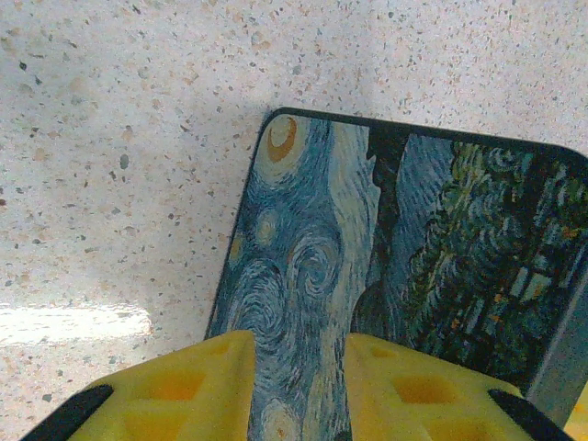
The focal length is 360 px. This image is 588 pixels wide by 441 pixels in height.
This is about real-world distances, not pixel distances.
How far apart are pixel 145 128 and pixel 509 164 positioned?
0.402 feet

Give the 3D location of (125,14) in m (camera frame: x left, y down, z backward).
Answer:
(0.058, -0.071, -0.122)

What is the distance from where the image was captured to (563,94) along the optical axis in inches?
11.84

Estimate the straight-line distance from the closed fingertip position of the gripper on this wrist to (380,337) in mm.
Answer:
24

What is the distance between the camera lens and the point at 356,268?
0.353 feet

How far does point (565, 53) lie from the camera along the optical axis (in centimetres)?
28.1

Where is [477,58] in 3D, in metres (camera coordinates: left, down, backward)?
(-0.117, -0.104, -0.227)

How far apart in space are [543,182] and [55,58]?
146 millimetres

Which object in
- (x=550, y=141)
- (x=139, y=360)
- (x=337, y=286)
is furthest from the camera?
(x=550, y=141)

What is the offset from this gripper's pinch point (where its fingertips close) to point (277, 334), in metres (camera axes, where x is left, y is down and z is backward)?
(0.007, 0.008, -0.037)

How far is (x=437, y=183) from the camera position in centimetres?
9.1

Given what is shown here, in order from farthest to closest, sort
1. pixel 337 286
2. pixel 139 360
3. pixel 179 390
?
pixel 139 360, pixel 337 286, pixel 179 390

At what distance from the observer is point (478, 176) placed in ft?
0.275

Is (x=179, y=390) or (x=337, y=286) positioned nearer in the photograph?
(x=179, y=390)

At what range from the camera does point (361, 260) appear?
0.351ft

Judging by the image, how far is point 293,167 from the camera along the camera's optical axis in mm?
137

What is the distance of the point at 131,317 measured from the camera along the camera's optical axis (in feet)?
0.519

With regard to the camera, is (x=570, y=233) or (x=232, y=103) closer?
(x=570, y=233)

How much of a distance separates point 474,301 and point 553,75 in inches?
11.53

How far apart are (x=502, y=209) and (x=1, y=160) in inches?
5.88

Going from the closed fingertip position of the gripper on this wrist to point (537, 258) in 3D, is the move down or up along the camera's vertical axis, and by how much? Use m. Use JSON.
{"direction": "up", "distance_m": 0.026}

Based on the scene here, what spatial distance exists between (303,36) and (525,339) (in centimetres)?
14.5

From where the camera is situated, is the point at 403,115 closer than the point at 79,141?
No

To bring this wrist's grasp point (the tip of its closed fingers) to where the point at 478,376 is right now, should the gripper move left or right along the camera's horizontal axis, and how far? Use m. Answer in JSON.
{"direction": "right", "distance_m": 0.033}

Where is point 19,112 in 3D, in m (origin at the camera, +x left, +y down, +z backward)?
(0.090, -0.035, -0.116)

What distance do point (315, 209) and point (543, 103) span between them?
27.0 centimetres

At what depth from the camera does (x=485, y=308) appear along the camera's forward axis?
0.261 feet
